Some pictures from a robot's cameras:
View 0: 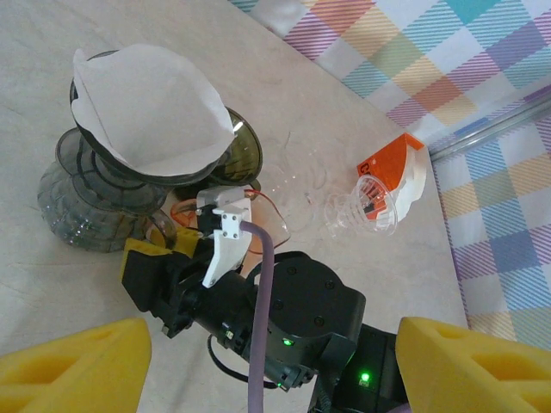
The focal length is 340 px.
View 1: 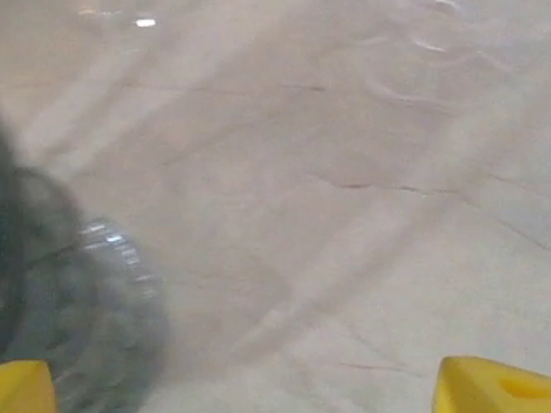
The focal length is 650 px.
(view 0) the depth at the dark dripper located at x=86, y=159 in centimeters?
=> Estimated at 26.4 cm.
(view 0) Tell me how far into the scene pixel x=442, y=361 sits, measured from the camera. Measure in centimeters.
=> Depth: 7.0 cm.
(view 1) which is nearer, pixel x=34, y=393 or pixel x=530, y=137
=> Going with pixel x=34, y=393.
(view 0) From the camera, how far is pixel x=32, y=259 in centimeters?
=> Roughly 30.1 cm from the viewpoint.
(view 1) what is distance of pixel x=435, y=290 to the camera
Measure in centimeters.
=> Around 30.3 cm.
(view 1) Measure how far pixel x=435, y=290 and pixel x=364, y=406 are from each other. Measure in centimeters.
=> Just about 6.1 cm.
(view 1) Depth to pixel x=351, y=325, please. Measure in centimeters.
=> Somewhere near 30.0 cm.
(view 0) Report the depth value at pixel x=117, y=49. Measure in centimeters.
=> Its depth is about 43.5 cm.
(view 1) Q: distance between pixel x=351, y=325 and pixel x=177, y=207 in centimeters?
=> About 9.8 cm, straight-line.
